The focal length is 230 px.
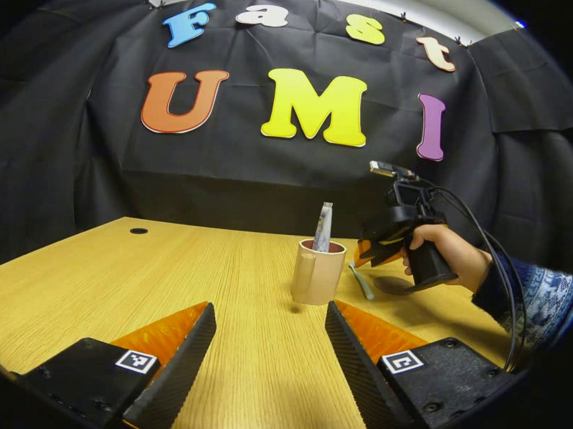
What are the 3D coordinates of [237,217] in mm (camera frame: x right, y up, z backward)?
(-152, -10, -695)

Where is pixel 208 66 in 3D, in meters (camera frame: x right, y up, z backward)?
(-0.268, 0.600, -0.618)

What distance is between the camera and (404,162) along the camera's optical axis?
72.1cm

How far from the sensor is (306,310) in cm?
29.3

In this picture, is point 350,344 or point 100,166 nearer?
point 350,344

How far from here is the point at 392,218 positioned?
12.43 inches

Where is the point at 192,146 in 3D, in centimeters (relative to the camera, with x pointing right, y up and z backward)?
(-28.7, 24.0, -63.7)

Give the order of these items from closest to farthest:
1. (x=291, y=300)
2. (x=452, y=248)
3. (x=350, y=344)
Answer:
(x=350, y=344)
(x=452, y=248)
(x=291, y=300)

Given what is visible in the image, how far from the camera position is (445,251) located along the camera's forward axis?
0.259 m

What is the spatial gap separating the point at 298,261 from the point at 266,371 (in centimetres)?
17.3

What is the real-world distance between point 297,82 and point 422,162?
1.798ft

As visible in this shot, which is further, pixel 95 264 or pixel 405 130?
pixel 405 130

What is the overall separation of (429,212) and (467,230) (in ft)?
2.052

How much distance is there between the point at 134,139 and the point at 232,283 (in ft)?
2.111

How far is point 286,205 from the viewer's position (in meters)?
0.703

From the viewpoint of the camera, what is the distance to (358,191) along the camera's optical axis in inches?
28.36

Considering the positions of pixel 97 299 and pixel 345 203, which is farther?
pixel 345 203

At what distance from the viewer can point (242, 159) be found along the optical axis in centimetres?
65.9

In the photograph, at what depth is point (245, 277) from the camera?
376 mm

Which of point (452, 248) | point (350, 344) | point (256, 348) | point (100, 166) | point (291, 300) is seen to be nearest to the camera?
point (350, 344)

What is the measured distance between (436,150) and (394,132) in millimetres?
201

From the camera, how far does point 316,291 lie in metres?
0.308

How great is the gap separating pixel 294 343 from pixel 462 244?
0.862ft
